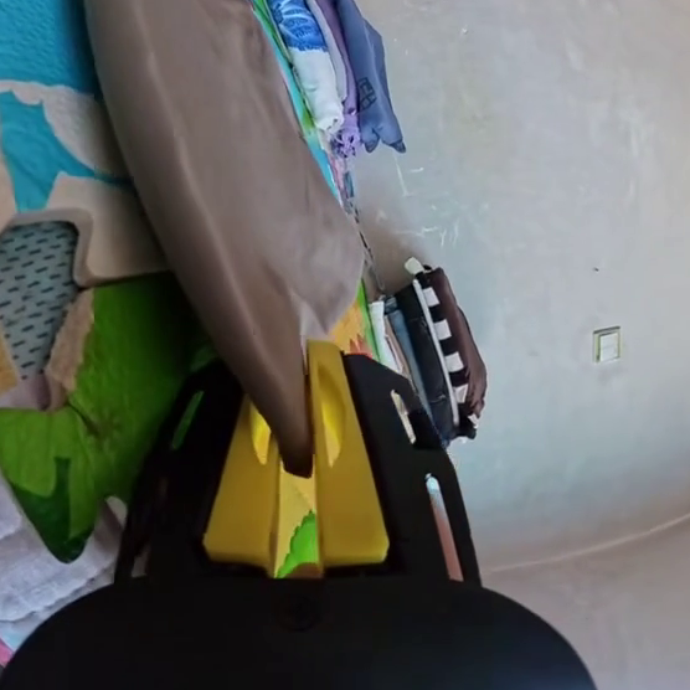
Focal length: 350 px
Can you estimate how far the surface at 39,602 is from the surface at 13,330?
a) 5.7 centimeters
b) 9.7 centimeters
b) 9.7 centimeters
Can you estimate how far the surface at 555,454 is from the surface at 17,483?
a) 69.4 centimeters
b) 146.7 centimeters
b) 146.7 centimeters
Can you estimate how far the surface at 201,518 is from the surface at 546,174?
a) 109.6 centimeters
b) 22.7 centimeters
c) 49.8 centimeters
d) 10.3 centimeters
a) 109.6 centimeters
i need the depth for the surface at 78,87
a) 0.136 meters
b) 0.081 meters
b) 0.081 meters
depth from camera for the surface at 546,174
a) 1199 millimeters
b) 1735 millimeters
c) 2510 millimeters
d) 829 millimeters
d) 829 millimeters
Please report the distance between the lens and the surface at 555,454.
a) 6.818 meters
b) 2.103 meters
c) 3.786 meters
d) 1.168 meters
d) 1.168 meters
